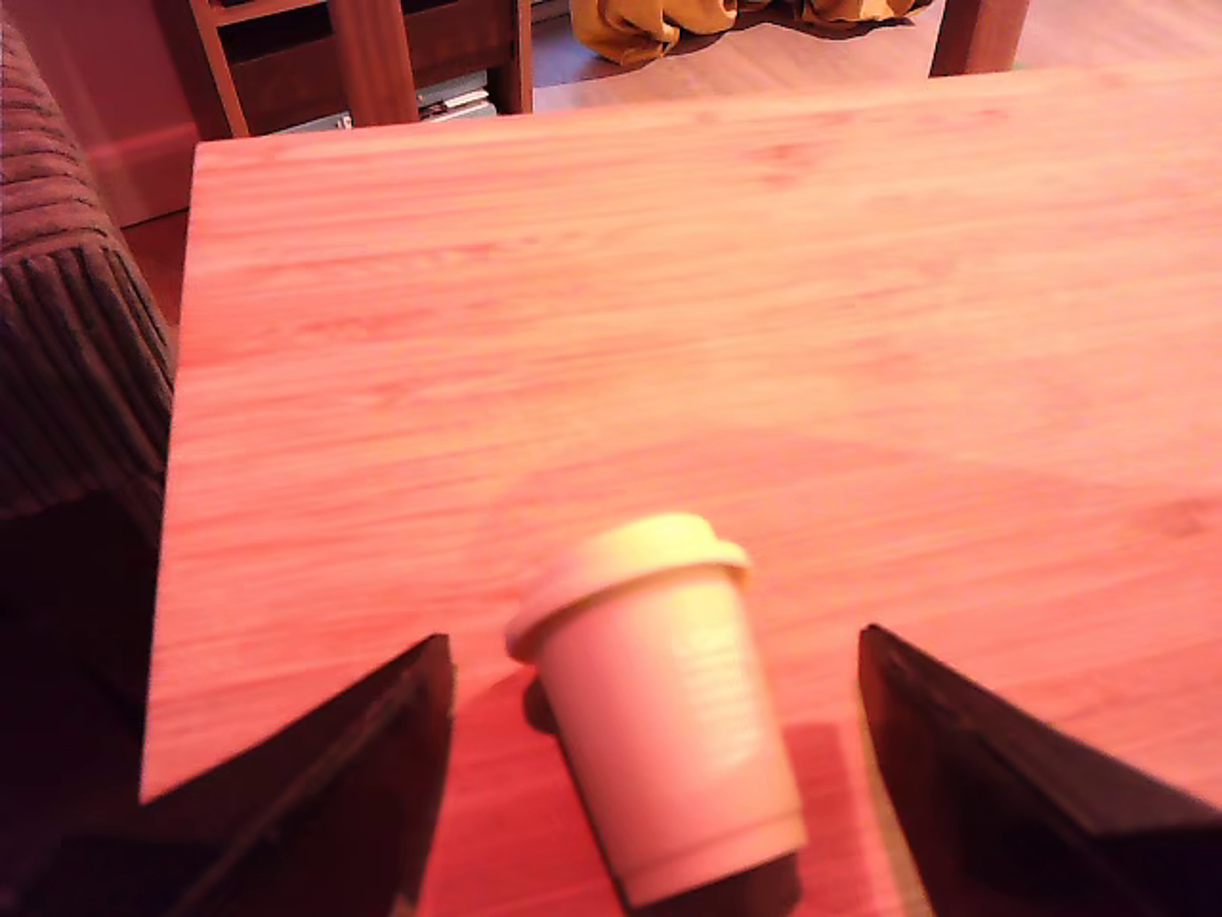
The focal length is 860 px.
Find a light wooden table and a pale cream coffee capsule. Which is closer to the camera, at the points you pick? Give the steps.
Light wooden table: at (764, 287), depth ≈ 19.8 cm
Pale cream coffee capsule: at (659, 736), depth ≈ 10.6 cm
Depths: 10.6 < 19.8
Closer: pale cream coffee capsule
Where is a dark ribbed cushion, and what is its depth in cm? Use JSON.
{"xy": [67, 363], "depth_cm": 42.2}
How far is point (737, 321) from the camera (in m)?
0.190
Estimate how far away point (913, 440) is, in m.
0.172
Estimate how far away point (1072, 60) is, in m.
1.707
